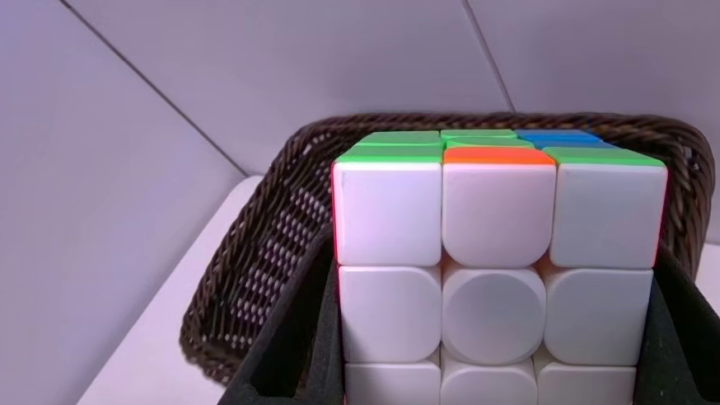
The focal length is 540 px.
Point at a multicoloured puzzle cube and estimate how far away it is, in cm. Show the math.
Location: (497, 220)
Endpoints: (339, 288), (649, 288)
Span in pixels = 649 - 339 = 310 px
Actual span: about 5.9 cm
Depth = focal length * actual span / span in pixels = 540 * 5.9 / 310 = 10.3 cm
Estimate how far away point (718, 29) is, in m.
0.219
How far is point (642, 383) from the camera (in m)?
0.103
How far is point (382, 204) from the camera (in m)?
0.097
